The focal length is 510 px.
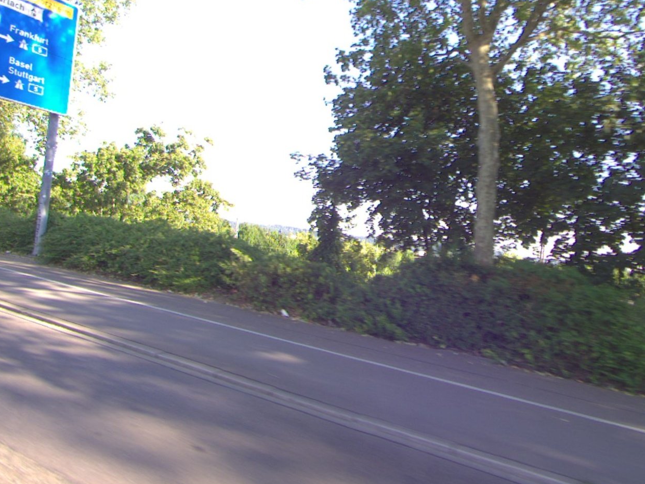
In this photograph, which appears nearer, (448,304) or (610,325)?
(610,325)

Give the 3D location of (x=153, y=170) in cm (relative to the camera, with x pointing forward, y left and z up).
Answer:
(2582, 826, 334)

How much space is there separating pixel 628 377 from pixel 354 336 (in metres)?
4.45

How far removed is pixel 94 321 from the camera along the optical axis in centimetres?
830

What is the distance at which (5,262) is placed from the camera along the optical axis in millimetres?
15644

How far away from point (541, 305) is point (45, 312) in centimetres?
810

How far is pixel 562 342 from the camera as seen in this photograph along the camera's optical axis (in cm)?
785

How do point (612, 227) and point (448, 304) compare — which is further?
point (612, 227)

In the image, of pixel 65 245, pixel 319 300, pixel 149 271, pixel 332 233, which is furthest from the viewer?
pixel 332 233

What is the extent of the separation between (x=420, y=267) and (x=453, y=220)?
4.55 metres

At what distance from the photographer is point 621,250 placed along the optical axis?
10.7m

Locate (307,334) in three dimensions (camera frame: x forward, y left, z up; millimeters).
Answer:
(9125, 254, -1580)

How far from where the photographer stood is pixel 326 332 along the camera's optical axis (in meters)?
9.39

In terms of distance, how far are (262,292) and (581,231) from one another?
688cm

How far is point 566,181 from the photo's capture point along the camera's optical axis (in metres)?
9.99

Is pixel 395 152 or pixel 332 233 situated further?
pixel 332 233

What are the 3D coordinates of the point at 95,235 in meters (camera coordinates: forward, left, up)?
(14.69, 6.27, 0.17)

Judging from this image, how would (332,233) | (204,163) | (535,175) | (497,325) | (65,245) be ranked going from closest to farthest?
(497,325) → (535,175) → (65,245) → (332,233) → (204,163)

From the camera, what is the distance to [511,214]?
45.5 ft

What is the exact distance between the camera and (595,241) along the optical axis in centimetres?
1003

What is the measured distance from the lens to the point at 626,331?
24.3 feet

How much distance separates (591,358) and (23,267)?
567 inches

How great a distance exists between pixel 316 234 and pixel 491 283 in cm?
1150
